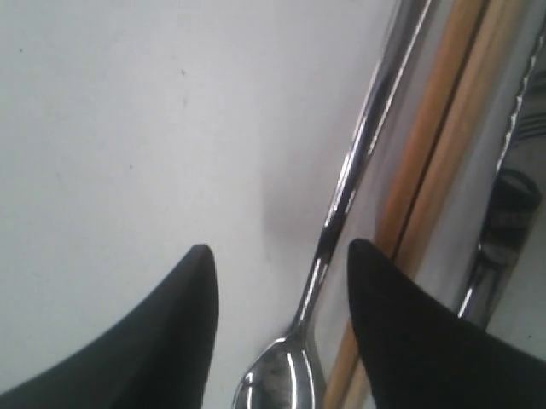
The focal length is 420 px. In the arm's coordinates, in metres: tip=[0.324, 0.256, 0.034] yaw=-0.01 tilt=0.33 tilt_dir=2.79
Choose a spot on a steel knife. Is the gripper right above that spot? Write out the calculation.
Steel knife: at (514, 115)
Going straight down, the gripper lands at: (299, 268)
Error right in the picture: about 0.057 m
Error up in the picture: about 0.055 m
Picture right, in the arm's axes = (cos(yaw), sin(yaw)) = (cos(-0.01), sin(-0.01)) = (1.000, -0.010)
Picture up, in the arm's axes = (-sin(yaw), cos(yaw)) = (0.010, 1.000)
Move = error right * picture right + error up * picture up = 0.057 * (1.000, -0.010) + 0.055 * (0.010, 1.000) = (0.058, 0.054) m
Goal = tip + move = (0.324, 0.256) + (0.058, 0.054) = (0.382, 0.310) m
Distance to move = sqrt(0.058^2 + 0.054^2) = 0.079 m
Lined up (within 0.02 m)? 0.079 >= 0.02, so no
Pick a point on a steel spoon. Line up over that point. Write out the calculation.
Steel spoon: at (341, 196)
Going straight down, the gripper lands at: (299, 268)
Error right in the picture: about 0.013 m
Error up in the picture: about 0.026 m
Picture right, in the arm's axes = (cos(yaw), sin(yaw)) = (cos(-0.01), sin(-0.01)) = (1.000, -0.010)
Picture up, in the arm's axes = (-sin(yaw), cos(yaw)) = (0.010, 1.000)
Move = error right * picture right + error up * picture up = 0.013 * (1.000, -0.010) + 0.026 * (0.010, 1.000) = (0.013, 0.026) m
Goal = tip + move = (0.324, 0.256) + (0.013, 0.026) = (0.337, 0.282) m
Distance to move = sqrt(0.013^2 + 0.026^2) = 0.029 m
Already lined up (within 0.02 m)? 0.029 >= 0.02, so no
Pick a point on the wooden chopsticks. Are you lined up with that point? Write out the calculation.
Wooden chopsticks: at (443, 145)
Going straight down, the gripper lands at: (299, 268)
Error right in the picture: about 0.042 m
Error up in the picture: about 0.045 m
Picture right, in the arm's axes = (cos(yaw), sin(yaw)) = (cos(-0.01), sin(-0.01)) = (1.000, -0.010)
Picture up, in the arm's axes = (-sin(yaw), cos(yaw)) = (0.010, 1.000)
Move = error right * picture right + error up * picture up = 0.042 * (1.000, -0.010) + 0.045 * (0.010, 1.000) = (0.042, 0.045) m
Goal = tip + move = (0.324, 0.256) + (0.042, 0.045) = (0.366, 0.301) m
Distance to move = sqrt(0.042^2 + 0.045^2) = 0.062 m
Lined up (within 0.02 m)? 0.062 >= 0.02, so no
